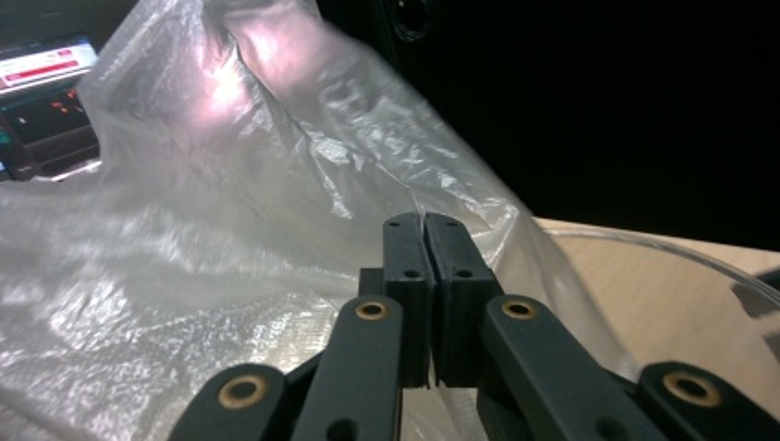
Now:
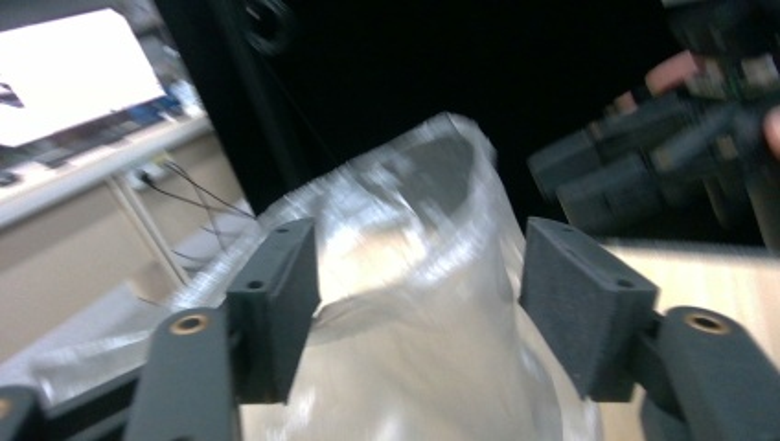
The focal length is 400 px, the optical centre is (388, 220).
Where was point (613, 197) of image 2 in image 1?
moved
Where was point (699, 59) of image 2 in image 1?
out of view
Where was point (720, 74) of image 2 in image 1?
out of view
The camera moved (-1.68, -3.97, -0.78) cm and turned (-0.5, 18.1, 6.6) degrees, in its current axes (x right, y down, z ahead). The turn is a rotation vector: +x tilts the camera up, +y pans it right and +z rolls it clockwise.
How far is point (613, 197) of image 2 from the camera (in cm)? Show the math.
Match in image 1: it moved, so can't triangulate
Depth ≈ 18.8 cm
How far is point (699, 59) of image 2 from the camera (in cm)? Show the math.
Match in image 1: out of view, so can't triangulate
Depth ≈ 21.4 cm
